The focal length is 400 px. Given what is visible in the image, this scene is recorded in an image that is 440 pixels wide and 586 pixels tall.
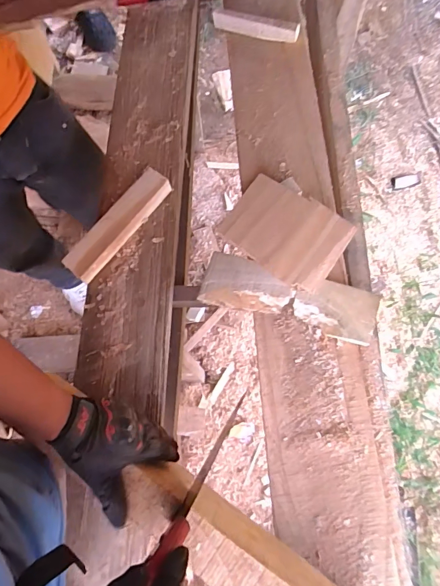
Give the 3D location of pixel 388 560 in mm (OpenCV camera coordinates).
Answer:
(244, 389, 581)

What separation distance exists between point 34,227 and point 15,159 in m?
0.241

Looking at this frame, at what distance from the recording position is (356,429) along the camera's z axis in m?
0.625

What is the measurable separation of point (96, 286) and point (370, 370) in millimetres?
499

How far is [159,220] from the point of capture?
741mm

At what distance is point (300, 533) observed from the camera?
0.596 m

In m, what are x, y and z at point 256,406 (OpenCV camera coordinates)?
(0.125, 0.389, 1.367)

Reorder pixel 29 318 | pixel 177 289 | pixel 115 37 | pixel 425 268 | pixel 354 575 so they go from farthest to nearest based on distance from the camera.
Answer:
pixel 425 268
pixel 115 37
pixel 29 318
pixel 177 289
pixel 354 575

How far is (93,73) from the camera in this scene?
5.128ft

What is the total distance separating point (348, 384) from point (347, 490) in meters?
0.159

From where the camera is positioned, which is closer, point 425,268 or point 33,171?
point 33,171

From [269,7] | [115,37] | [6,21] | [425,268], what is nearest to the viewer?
[6,21]

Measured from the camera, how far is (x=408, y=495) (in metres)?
1.585

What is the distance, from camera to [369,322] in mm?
650

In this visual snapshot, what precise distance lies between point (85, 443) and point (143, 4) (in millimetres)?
886

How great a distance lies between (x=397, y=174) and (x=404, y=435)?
1214mm

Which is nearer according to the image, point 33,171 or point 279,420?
point 279,420

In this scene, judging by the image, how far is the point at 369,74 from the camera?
1.970 meters

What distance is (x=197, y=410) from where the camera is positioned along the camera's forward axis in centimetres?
121.1

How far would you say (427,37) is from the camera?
2.104m

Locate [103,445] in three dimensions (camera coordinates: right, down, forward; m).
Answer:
(-0.142, 0.187, 0.489)

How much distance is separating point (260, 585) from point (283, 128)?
0.736 meters

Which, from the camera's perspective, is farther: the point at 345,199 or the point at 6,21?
the point at 345,199
